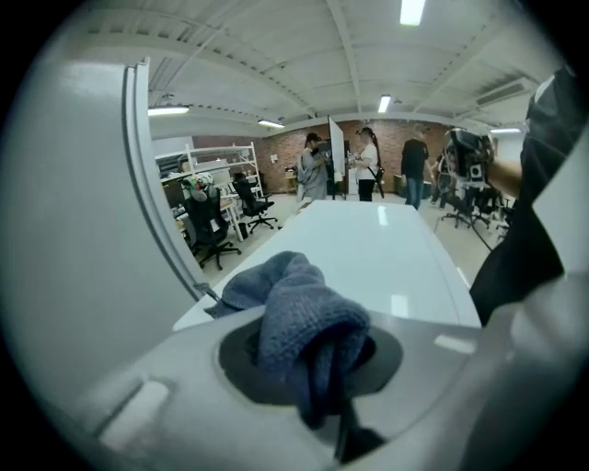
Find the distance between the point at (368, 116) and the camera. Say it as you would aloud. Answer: Three hundred twelve centimetres
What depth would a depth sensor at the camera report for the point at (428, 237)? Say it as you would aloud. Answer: Eighteen centimetres
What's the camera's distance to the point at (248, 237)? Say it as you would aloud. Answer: Two hundred thirty-seven centimetres
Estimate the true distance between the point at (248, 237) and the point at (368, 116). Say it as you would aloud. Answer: Four hundred sixty-nine centimetres
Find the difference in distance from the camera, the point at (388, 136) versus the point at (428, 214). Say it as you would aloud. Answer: Eighty-nine centimetres
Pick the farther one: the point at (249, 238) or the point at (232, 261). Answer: The point at (249, 238)
